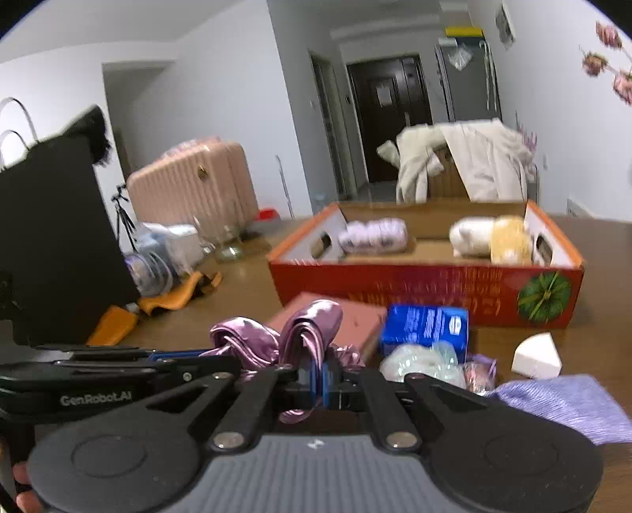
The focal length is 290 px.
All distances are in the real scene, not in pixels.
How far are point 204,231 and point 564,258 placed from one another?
0.626 metres

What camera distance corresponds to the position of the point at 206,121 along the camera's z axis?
2.744m

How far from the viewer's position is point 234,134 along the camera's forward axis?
273.9 cm

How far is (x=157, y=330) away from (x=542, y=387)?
1.467 ft

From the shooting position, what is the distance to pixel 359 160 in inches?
171.93

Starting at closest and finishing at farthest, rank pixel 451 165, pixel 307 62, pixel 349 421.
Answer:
pixel 349 421 → pixel 451 165 → pixel 307 62

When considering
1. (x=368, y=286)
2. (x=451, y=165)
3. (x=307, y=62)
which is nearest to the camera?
(x=368, y=286)

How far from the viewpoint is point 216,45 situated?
2220 millimetres

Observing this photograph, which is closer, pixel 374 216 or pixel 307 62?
pixel 374 216

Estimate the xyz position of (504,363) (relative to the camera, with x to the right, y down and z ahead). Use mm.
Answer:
(162, 68, 212)

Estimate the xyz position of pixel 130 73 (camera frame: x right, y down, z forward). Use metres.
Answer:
(-2.384, -2.692, 2.421)

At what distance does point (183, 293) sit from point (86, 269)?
17.8 centimetres

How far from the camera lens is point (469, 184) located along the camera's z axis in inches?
36.62

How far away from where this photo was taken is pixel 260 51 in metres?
2.167

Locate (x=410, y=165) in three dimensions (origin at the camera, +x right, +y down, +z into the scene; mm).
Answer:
(353, -454, 1012)

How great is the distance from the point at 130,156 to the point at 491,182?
4432 millimetres

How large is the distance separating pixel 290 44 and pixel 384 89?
6.682ft

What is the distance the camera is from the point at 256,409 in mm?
67

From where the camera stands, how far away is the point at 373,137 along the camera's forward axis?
4.272 metres

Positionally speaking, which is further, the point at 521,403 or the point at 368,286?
the point at 368,286

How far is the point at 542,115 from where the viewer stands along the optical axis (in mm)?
1143

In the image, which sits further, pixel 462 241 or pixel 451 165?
pixel 451 165

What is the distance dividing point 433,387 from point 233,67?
3316mm
